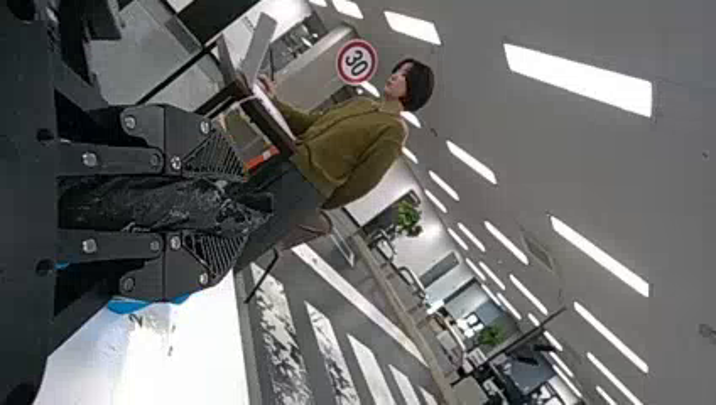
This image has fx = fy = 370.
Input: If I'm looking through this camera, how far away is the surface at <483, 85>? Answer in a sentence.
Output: It's about 4.00 m away.
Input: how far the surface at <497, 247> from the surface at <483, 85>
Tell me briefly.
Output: Roughly 3.83 m.
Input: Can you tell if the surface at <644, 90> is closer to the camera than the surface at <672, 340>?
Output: yes
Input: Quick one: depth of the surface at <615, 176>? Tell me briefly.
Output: Maybe 3.01 m.
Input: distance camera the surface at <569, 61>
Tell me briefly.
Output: About 2.51 m.
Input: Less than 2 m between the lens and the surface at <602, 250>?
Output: no
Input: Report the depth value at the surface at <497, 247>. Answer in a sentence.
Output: It's 6.93 m away.
